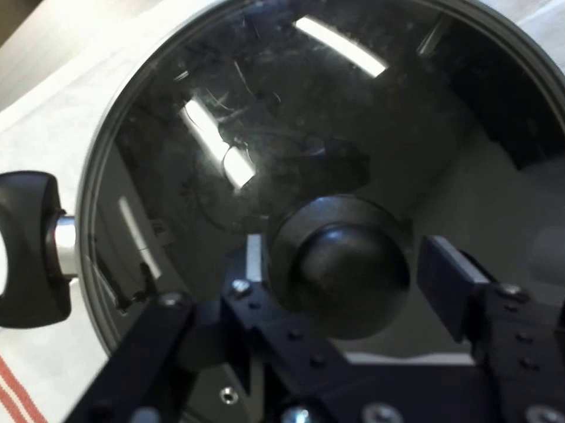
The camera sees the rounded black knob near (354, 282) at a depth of 16 cm.
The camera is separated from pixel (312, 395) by 8 cm.
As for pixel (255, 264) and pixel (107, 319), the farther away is pixel (107, 319).
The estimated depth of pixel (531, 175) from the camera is 21 cm.
